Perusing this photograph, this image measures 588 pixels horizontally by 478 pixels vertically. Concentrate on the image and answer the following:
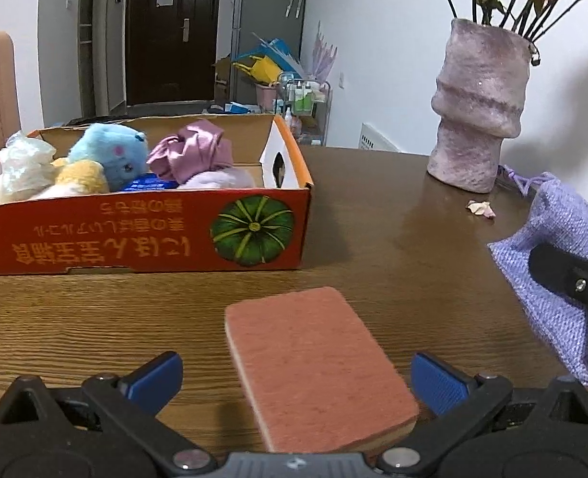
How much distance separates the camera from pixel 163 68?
403.1 cm

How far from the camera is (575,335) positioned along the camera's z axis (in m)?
0.11

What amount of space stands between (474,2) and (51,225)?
514 millimetres

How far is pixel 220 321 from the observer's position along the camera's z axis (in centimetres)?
22.7

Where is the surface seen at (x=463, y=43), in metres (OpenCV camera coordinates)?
(0.220, -0.262, 0.384)

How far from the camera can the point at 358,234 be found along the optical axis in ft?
1.10

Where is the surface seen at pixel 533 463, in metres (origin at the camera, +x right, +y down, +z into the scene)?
(0.044, 0.040, 0.045)

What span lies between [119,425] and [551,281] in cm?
17.5

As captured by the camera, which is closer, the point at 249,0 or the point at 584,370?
the point at 584,370

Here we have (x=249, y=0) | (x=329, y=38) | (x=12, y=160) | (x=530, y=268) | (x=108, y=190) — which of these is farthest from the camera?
(x=249, y=0)

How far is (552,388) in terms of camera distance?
0.07m

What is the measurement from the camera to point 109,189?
318 mm

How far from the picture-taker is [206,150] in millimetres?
251

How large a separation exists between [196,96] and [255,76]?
228.5cm

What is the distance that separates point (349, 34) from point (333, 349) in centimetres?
177.6

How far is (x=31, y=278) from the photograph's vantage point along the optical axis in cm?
23.9

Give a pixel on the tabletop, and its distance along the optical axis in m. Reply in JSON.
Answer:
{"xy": [60, 325], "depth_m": 0.204}

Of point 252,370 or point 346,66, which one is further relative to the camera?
point 346,66
